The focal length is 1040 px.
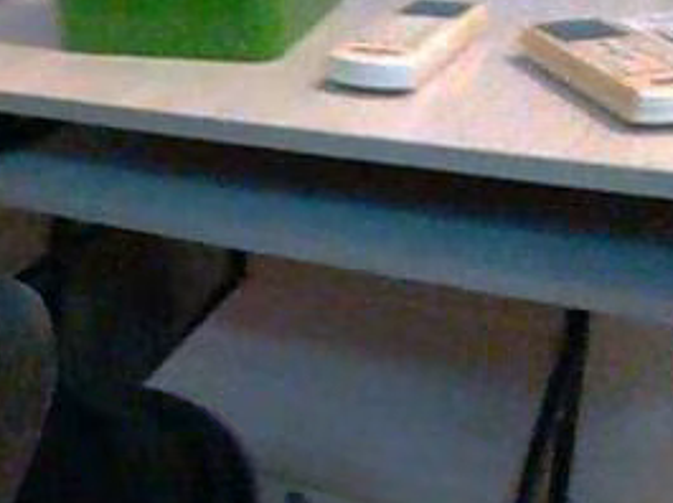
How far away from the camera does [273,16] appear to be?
1.864 feet

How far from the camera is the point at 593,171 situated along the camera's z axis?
1.471 feet

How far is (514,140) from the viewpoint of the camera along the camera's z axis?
1.525 ft

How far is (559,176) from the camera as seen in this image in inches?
17.90

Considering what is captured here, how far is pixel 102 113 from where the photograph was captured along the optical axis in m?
0.54

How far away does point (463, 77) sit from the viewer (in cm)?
53.5

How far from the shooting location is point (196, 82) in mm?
562
